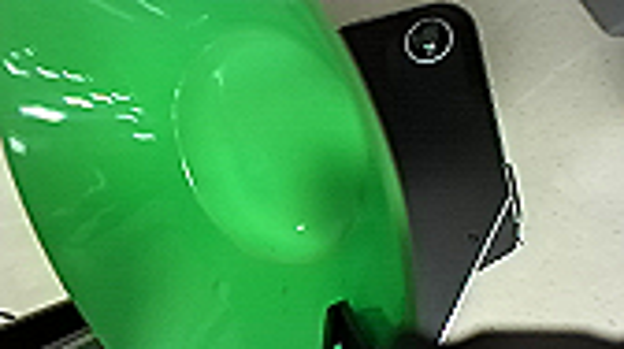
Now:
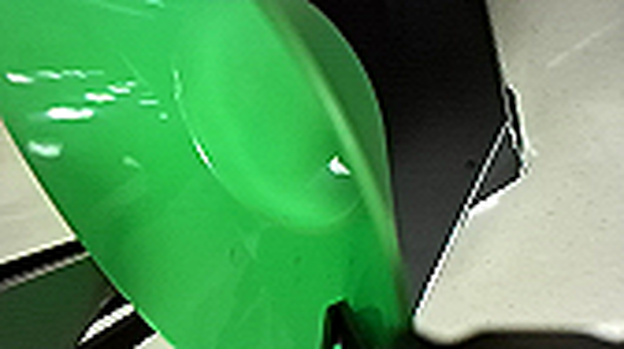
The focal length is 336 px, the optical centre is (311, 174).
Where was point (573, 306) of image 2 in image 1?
out of view
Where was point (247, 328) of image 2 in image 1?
out of view
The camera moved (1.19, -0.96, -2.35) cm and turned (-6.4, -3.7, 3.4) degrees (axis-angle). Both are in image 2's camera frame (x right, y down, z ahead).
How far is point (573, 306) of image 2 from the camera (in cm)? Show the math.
In image 1: out of view, so can't triangulate
Estimated depth ≈ 68.3 cm
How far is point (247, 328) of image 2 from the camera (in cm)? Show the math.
In image 1: out of view, so can't triangulate
Estimated depth ≈ 18.7 cm
